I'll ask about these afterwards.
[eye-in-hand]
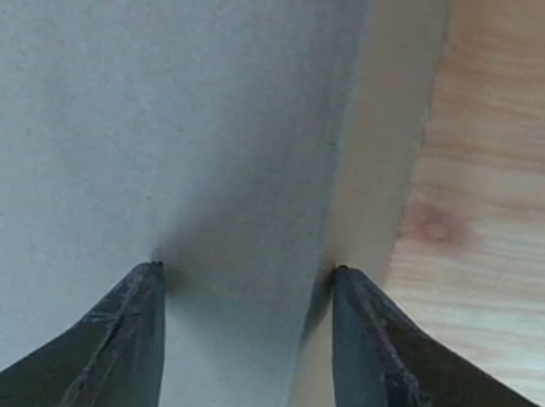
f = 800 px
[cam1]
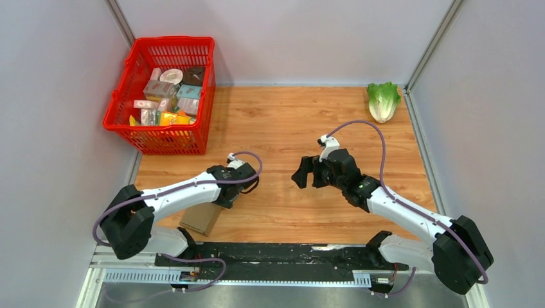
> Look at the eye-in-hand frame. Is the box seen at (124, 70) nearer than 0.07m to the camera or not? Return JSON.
{"result": false}
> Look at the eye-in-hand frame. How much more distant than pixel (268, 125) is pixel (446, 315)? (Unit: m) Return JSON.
{"result_m": 0.069}
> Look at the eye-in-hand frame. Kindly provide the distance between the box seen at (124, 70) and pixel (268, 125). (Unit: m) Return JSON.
{"result_m": 0.026}
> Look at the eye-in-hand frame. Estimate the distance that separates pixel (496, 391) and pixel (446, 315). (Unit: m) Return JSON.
{"result_m": 0.100}
